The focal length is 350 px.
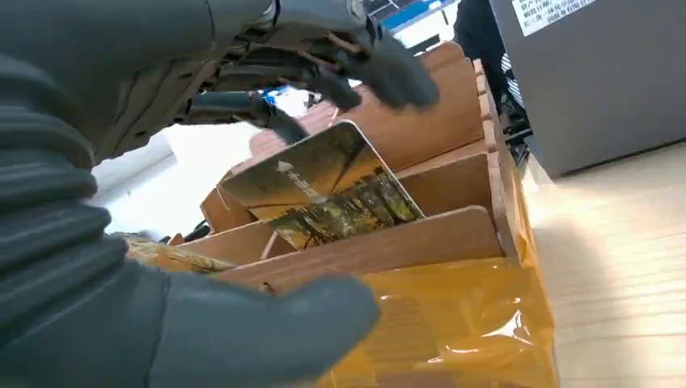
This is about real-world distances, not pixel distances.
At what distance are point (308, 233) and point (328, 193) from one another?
0.025 m

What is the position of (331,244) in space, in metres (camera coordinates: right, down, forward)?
(-0.004, 0.018, 0.134)

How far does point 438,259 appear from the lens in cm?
12.3

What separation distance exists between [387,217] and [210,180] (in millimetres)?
432

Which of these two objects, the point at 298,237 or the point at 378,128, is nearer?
the point at 298,237

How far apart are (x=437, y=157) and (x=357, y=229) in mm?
127

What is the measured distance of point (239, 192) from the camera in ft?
0.398

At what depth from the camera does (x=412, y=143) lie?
0.237 m

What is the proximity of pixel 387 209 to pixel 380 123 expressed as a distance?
0.429 ft

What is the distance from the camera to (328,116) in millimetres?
273

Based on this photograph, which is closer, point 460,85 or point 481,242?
point 481,242

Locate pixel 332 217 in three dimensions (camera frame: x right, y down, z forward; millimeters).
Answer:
(-4, 8, 127)

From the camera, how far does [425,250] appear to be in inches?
4.84

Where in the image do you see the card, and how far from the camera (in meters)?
(323, 194), 0.118 meters

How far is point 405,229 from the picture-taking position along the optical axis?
12.1 cm

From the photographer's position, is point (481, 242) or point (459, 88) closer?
point (481, 242)

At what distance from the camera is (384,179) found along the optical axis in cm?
11.1

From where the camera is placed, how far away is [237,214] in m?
0.280
